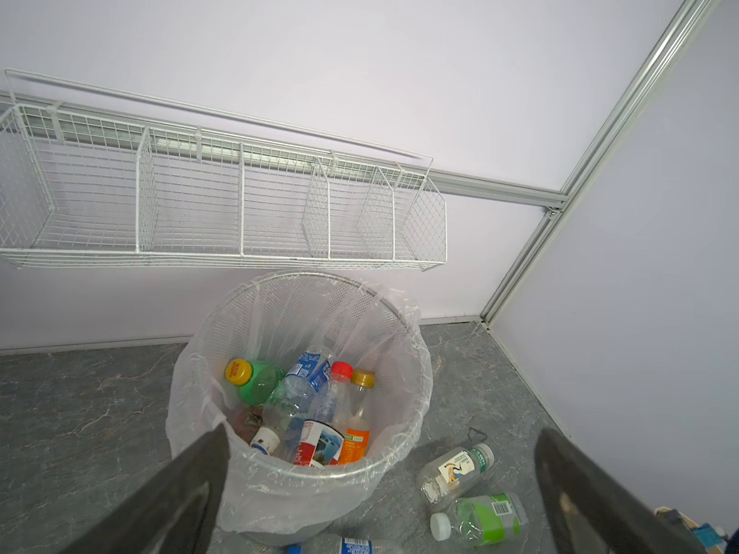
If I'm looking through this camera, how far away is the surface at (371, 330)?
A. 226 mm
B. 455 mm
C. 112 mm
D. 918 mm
B
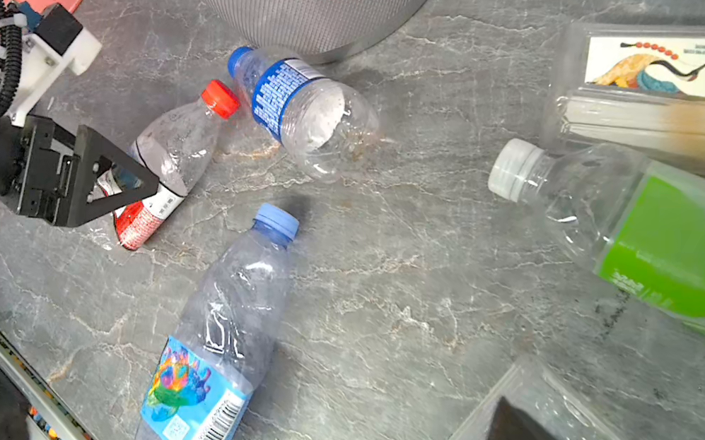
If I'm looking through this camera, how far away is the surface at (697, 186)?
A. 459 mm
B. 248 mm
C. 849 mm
B
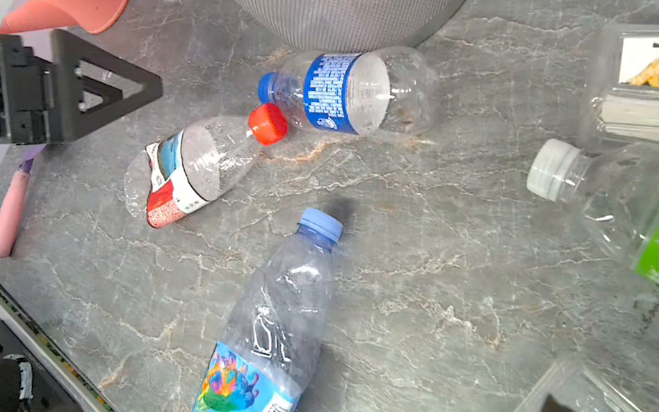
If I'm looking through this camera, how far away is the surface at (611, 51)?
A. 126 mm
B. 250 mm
B
